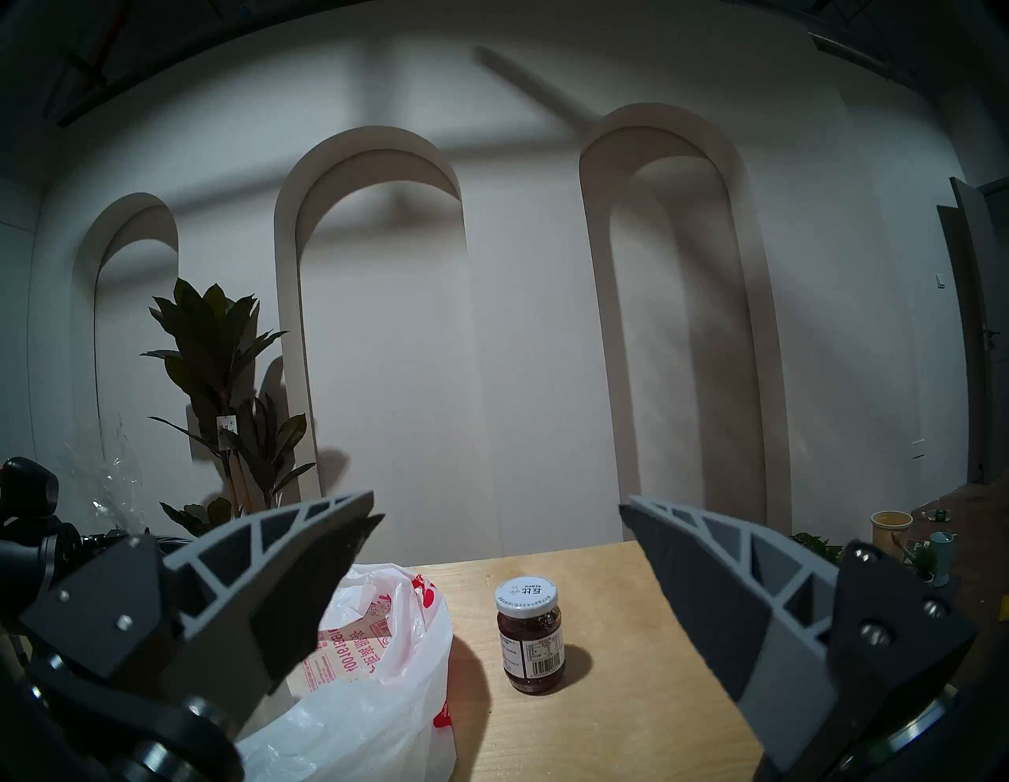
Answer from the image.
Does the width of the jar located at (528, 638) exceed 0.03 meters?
yes
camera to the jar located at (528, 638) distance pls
307 millimeters
